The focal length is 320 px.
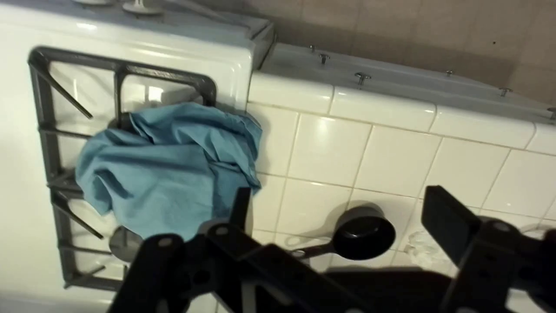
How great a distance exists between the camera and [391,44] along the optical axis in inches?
55.68

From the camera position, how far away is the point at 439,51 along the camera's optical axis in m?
1.42

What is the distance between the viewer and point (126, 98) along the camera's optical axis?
49.6 cm

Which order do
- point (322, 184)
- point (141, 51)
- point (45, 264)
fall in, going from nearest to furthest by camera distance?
1. point (141, 51)
2. point (322, 184)
3. point (45, 264)

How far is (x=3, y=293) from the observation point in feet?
2.18

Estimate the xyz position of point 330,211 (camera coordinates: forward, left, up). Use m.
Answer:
(0.550, -0.088, -0.091)

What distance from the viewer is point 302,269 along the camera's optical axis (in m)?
0.09

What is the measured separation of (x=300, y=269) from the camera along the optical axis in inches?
3.45

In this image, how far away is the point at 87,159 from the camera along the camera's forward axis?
1.553ft

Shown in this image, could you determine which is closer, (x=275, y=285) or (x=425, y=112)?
(x=275, y=285)

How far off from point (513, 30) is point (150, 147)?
1596 millimetres

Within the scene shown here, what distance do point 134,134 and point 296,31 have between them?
1.08 metres

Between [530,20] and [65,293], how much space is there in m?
1.87

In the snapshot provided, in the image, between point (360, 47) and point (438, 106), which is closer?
point (438, 106)

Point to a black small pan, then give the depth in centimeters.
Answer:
[362,234], 55.3 centimeters

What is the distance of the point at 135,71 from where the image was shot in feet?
1.55

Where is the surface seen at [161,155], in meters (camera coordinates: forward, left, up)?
(0.467, 0.174, 0.005)

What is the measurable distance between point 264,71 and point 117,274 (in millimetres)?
483
